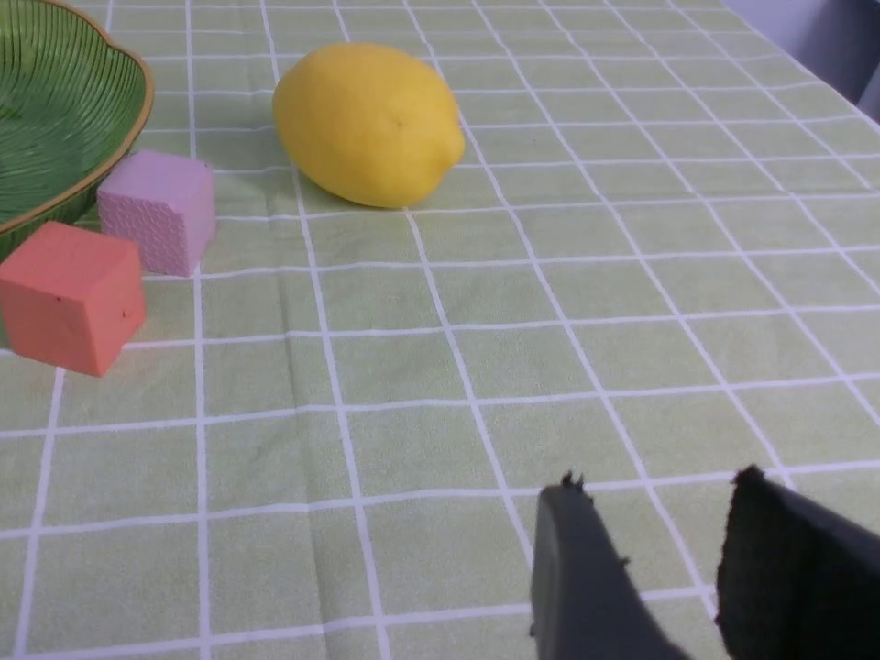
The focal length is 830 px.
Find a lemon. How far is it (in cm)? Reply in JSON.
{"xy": [368, 123], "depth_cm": 34.6}
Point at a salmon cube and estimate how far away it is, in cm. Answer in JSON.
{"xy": [68, 299], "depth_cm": 27.5}
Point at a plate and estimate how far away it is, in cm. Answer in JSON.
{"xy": [5, 120], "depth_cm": 41.9}
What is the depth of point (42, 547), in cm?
24.8
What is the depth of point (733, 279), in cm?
37.1
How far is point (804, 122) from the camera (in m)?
0.491
